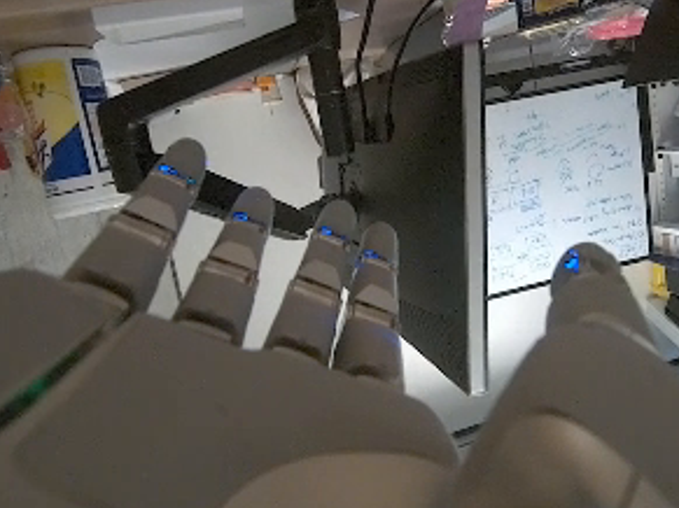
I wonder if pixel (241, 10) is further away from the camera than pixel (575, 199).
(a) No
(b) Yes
a
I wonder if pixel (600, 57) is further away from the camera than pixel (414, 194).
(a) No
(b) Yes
b
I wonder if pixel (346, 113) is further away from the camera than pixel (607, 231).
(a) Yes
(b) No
b
